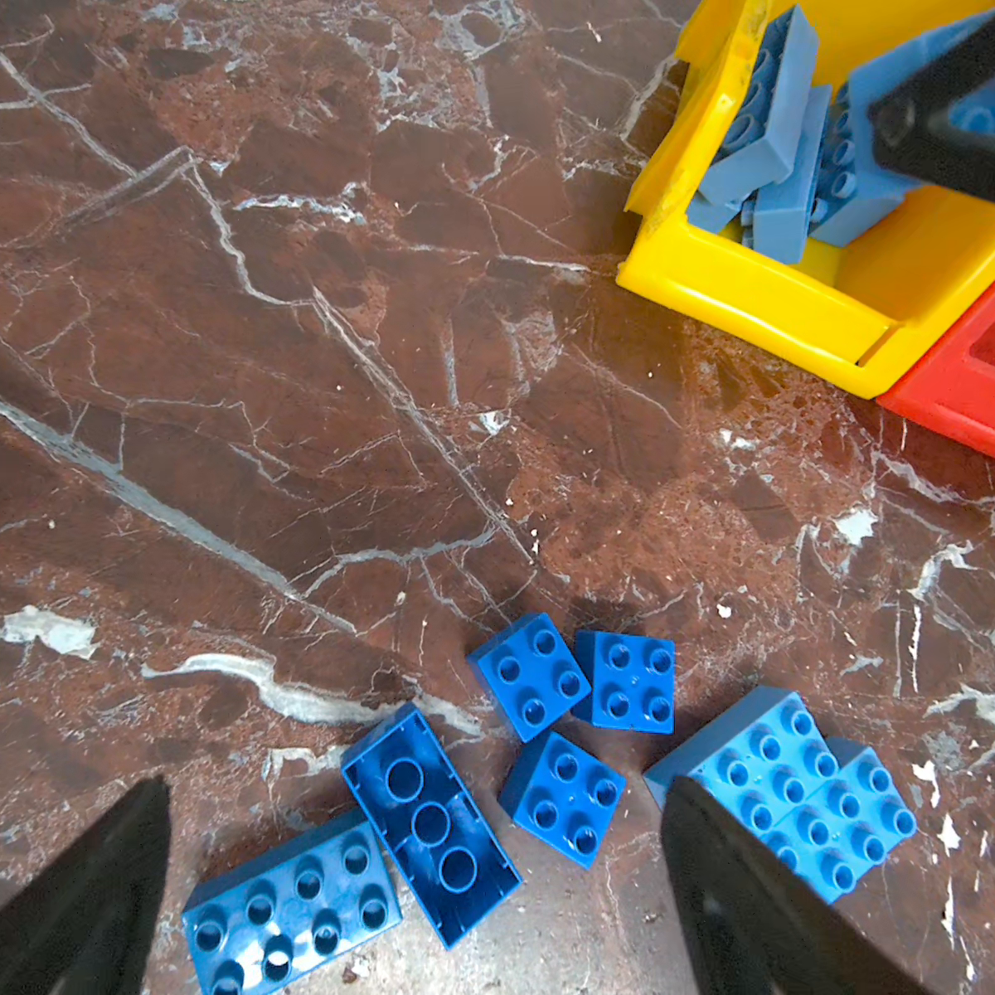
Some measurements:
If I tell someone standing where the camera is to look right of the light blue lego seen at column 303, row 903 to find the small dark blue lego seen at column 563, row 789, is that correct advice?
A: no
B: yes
B
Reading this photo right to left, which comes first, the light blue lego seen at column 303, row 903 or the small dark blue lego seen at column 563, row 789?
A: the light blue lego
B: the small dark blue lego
B
